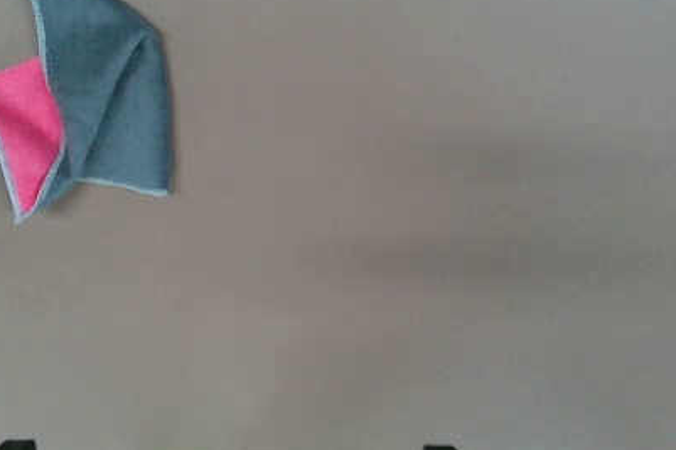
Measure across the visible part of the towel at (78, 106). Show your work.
Real span ≈ 20.5 cm
Endpoints: (15, 217), (134, 11)
Span in the image = √((134 - 15)² + (217 - 11)²) = 238 px
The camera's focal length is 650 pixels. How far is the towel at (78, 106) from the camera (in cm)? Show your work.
Depth = focal length × real span / span in the image = 650 × 20.5 / 238 = 56.0 cm
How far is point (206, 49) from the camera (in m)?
0.552
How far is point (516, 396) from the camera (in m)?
0.687
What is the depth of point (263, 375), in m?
0.665
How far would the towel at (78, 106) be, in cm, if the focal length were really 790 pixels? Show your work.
Depth = focal length × real span / span in the image = 790 × 20.5 / 238 = 68.0 cm
